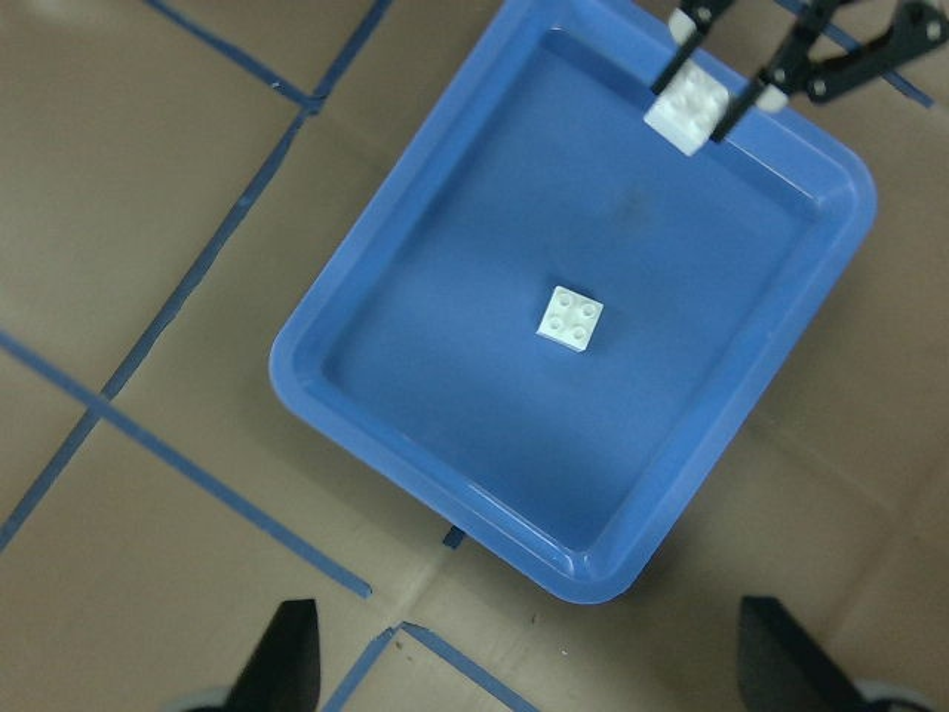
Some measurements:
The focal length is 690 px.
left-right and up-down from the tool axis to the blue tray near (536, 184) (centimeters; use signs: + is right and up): [+2, +14]
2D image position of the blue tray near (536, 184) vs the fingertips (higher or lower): higher
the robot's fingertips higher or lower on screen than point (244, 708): higher
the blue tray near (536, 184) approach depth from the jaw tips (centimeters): 31
